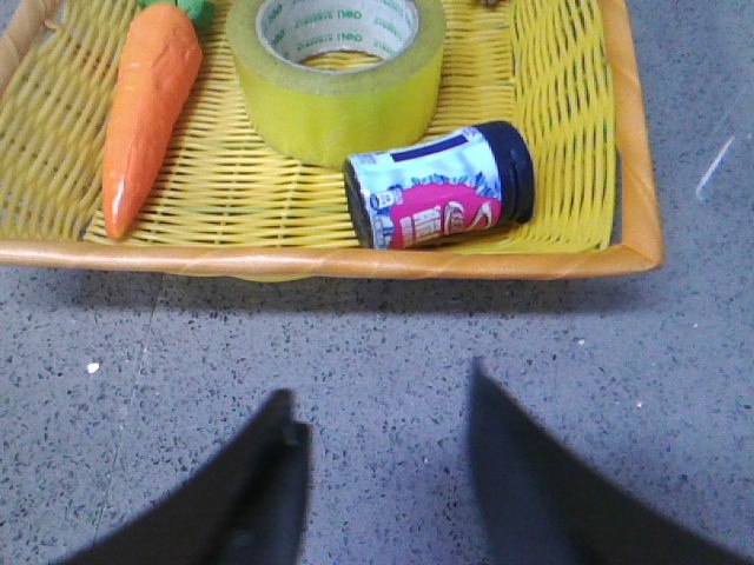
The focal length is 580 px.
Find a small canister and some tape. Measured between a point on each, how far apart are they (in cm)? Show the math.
Small canister: at (437, 186), depth ≈ 24.7 cm
Tape: at (337, 77), depth ≈ 27.2 cm
Offset in the image plane ≈ 7.0 cm
Depth offset = 27.2 − 24.7 = 2.5 cm
Straight-line distance = √(offset in the image plane² + depth offset²) = √(7.0² + 2.5²) = 7.4 cm
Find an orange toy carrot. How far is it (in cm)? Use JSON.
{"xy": [147, 113], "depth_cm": 29.5}
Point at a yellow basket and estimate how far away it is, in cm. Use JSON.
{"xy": [630, 177], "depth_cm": 23.4}
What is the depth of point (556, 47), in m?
0.309
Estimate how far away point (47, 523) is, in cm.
23.1
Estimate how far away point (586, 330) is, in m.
0.268
